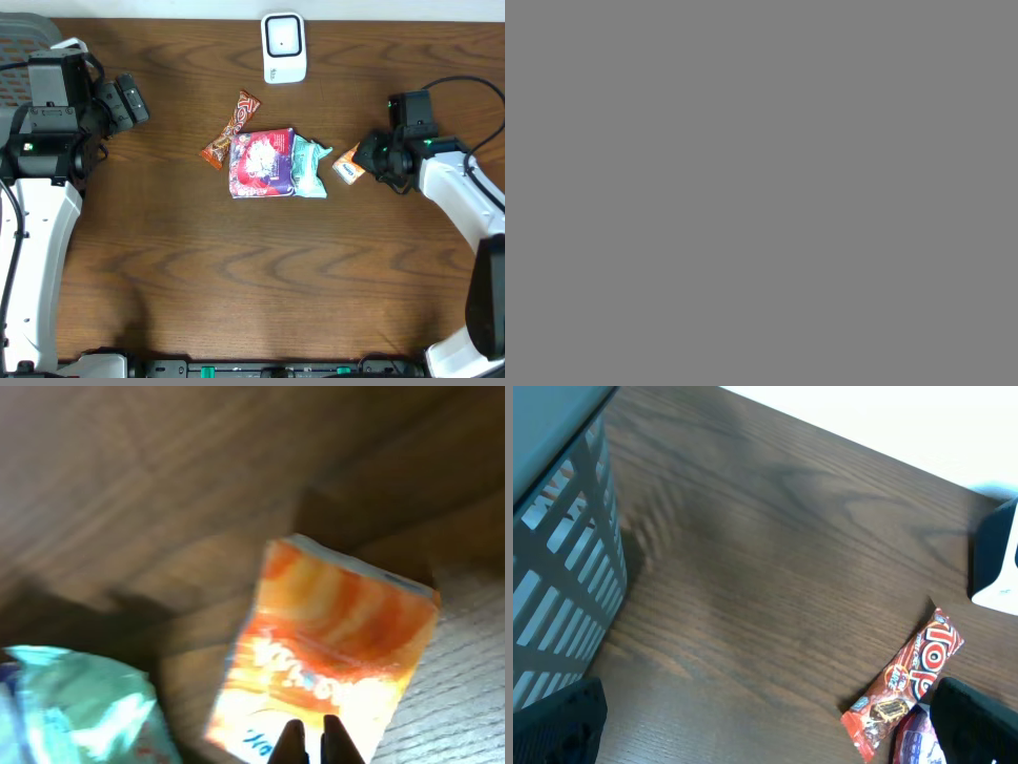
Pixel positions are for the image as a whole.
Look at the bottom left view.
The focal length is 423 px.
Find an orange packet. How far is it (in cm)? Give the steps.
Pixel: (327, 662)
Edge pixels: (236, 640), (396, 705)
Apparent size = sqrt((396 - 236)^2 + (705 - 640)^2) = 173 px
Physical size ≈ 5.2 cm
Distance = focal length * physical size / apparent size = 423 * 5.2 / 173 = 12.7 cm
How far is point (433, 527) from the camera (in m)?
0.132
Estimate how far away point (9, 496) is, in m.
0.193
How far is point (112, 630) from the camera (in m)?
0.184
